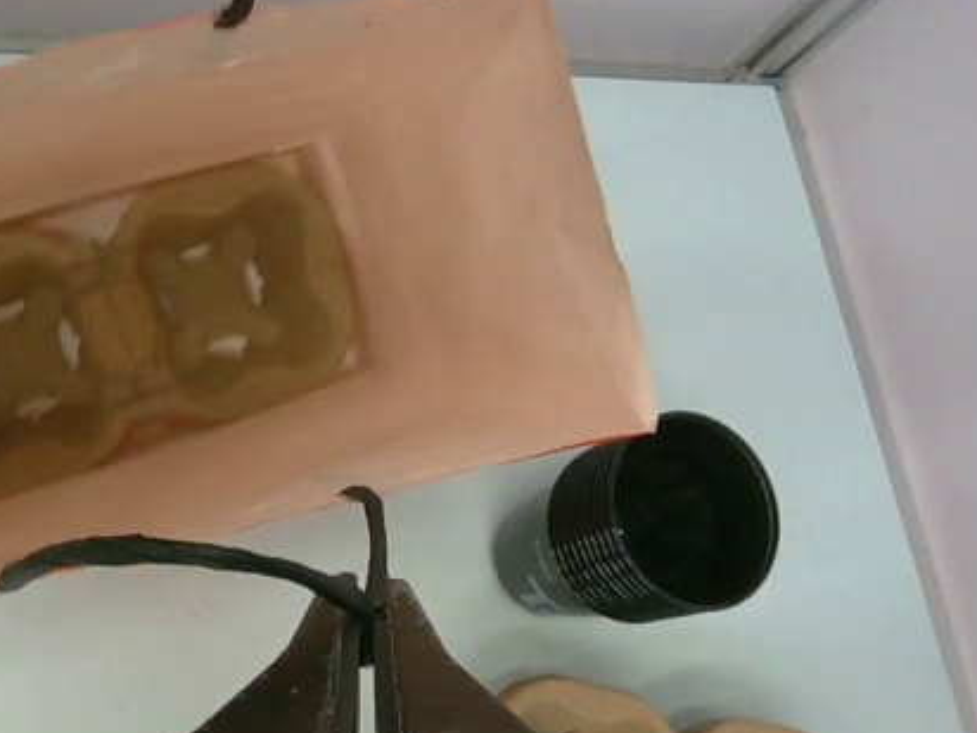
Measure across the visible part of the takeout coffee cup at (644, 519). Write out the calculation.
Physical size ≈ 14.5 cm
Endpoints: (497, 545), (773, 497)
Size in the image = √((773 - 497)² + (545 - 497)²) = 280 px
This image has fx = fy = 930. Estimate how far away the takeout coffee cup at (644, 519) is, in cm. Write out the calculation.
Distance = focal length × physical size / size in the image = 930 × 14.5 / 280 = 48.2 cm
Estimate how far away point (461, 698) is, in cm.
9.5
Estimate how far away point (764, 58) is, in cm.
69.6
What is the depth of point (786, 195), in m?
0.668
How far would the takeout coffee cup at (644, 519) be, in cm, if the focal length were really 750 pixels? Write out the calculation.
Distance = focal length × physical size / size in the image = 750 × 14.5 / 280 = 38.8 cm
